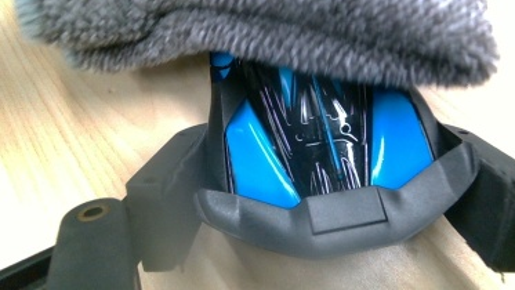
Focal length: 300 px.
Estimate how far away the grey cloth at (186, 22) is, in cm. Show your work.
True size ≈ 12.2 cm
Endpoints: (21, 22), (488, 22)
Size in pixels = 488 - 21 = 467 px
Distance from the camera = focal length * true size / size in pixels = 300 * 12.2 / 467 = 7.8 cm
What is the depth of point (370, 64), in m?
0.069
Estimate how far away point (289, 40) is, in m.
0.071
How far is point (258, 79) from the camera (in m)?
0.079
